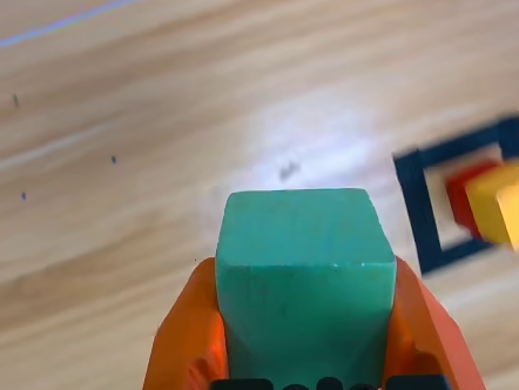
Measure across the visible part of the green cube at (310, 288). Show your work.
True span ≈ 4.0 cm
Edges: (217, 292), (394, 286)
Span in the image = √((394 - 217)² + (292 - 286)²) = 177 px
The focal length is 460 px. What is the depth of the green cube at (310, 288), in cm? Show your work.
Depth = focal length × true span / span in the image = 460 × 4.0 / 177 = 10.4 cm
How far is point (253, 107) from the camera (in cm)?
31.8
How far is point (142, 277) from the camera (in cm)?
34.4
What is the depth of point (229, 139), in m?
0.322
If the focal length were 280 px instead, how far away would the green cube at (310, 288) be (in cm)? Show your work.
Depth = focal length × true span / span in the image = 280 × 4.0 / 177 = 6.3 cm
